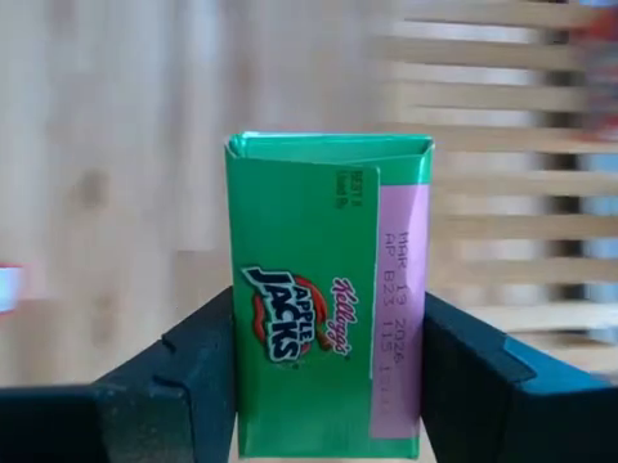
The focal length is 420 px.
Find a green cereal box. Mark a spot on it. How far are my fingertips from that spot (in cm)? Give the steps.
Where the fingertips would meet: pixel (328, 301), depth ≈ 10.9 cm
Green cereal box: pixel (330, 190), depth ≈ 7.5 cm
Forward = object depth - fingertip depth = 7.5 - 10.9 = -3.4 cm
Right of the fingertips ≈ -0.3 cm
Down from the fingertips ≈ -2.6 cm
Distance = √(forward² + right² + down²) = √((-3.4)² + (-0.3)² + (-2.6)²) = 4.3 cm
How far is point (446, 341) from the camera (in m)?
0.078
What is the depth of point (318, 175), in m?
0.075
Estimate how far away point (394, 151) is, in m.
0.075
